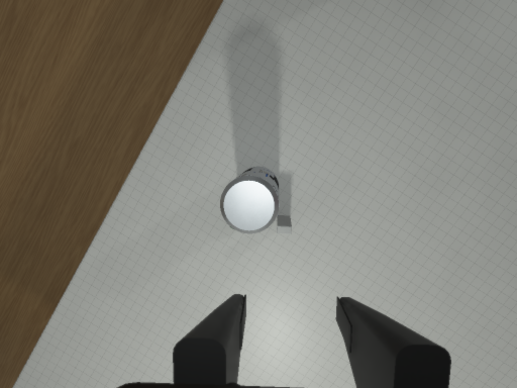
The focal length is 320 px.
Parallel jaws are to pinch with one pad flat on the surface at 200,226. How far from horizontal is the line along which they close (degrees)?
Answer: 90
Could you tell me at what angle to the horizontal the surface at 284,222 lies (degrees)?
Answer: 88
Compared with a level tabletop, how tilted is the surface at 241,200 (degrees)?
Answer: 0
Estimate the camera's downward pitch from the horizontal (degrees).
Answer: 81
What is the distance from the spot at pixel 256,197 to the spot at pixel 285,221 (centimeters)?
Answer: 11.2
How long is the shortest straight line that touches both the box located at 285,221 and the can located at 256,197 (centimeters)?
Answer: 1.8
